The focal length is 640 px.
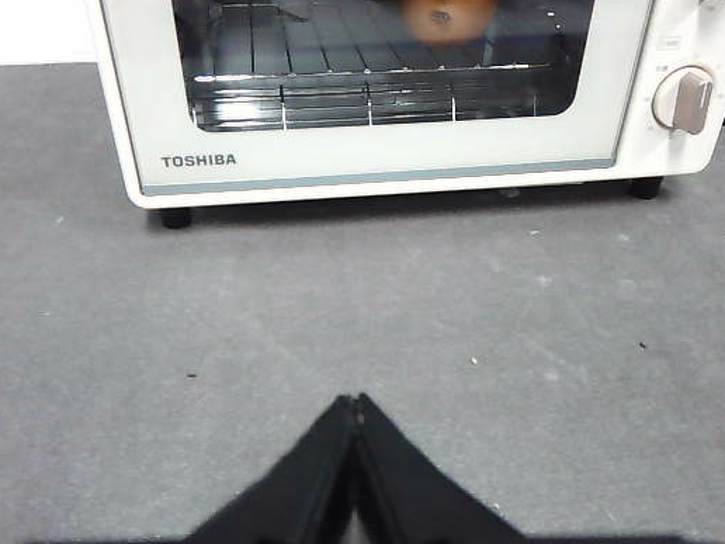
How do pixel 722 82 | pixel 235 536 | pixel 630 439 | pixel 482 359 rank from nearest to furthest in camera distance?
pixel 235 536
pixel 630 439
pixel 482 359
pixel 722 82

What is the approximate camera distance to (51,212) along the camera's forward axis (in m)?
0.425

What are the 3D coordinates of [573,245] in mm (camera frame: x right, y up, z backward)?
(129, 16, -393)

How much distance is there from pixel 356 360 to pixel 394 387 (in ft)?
0.082

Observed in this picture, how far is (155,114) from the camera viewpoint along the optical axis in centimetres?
34.6

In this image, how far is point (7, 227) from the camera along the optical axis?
0.409 metres

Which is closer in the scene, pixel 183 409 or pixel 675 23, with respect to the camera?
pixel 183 409

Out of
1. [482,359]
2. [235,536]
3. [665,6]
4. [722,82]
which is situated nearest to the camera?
[235,536]

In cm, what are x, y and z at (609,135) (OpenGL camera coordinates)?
(15.1, 8.3, -39.6)

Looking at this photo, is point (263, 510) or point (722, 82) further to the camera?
point (722, 82)

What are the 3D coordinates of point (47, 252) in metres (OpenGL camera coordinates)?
(-0.191, 0.012, -0.385)

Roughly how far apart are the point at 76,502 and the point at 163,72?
21.4 centimetres

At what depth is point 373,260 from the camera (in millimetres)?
379

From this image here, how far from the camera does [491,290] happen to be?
35.4 centimetres

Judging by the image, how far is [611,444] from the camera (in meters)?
0.264

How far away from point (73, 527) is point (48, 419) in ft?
0.198

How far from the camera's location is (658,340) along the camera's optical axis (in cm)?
31.9

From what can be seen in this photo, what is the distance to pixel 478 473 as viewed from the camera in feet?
0.825

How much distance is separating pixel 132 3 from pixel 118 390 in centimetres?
18.6

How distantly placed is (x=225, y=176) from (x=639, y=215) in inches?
10.54

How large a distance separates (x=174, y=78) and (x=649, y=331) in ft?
0.910

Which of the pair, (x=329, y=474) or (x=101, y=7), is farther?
(x=101, y=7)

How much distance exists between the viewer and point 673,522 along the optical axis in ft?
0.770
